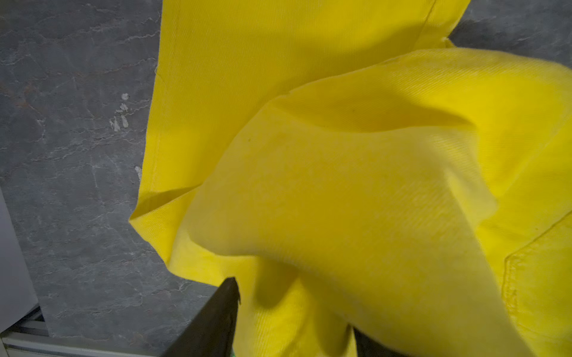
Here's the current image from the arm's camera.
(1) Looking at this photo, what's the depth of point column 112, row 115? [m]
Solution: 0.190 m
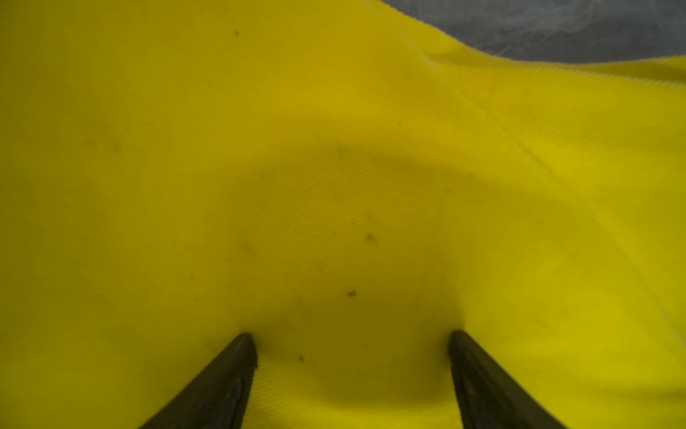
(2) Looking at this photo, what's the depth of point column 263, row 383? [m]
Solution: 0.088 m
